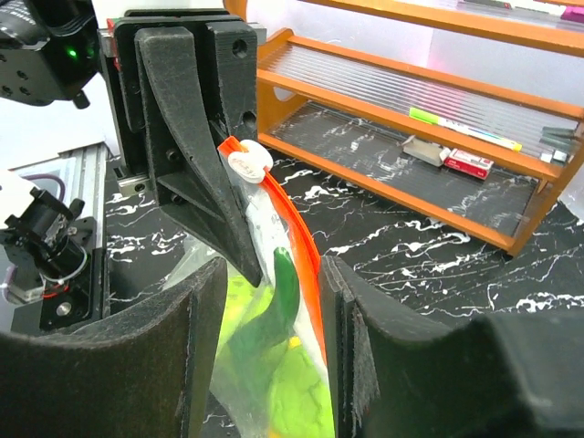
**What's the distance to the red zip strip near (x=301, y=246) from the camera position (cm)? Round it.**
16 centimetres

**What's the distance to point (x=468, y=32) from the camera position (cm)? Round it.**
34 centimetres

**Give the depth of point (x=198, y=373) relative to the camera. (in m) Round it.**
0.10 metres

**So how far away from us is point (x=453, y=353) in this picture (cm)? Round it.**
4 centimetres

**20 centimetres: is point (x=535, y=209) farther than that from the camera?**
Yes

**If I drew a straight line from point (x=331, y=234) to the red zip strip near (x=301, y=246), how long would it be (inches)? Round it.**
16 inches

